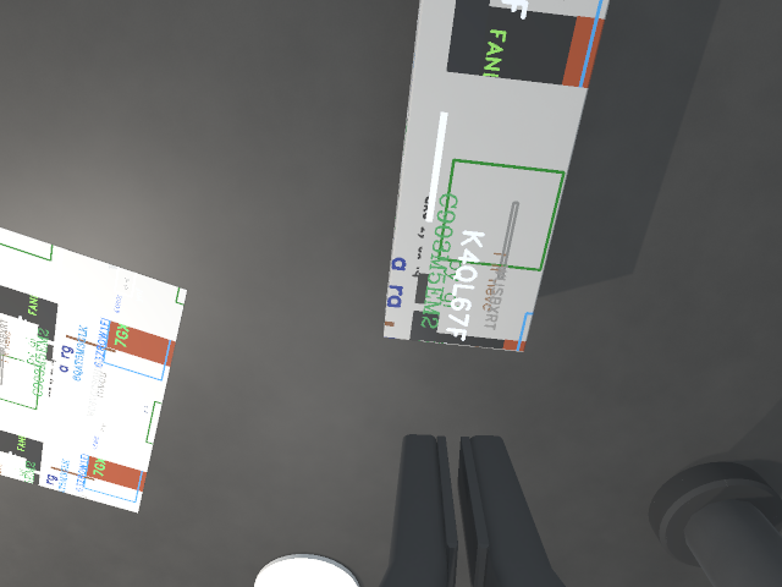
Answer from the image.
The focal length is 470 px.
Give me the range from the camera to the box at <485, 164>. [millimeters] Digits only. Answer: 217
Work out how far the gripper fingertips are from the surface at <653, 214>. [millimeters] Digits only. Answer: 251
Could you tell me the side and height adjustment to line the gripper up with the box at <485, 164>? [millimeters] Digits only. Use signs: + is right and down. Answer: (+27, -38)
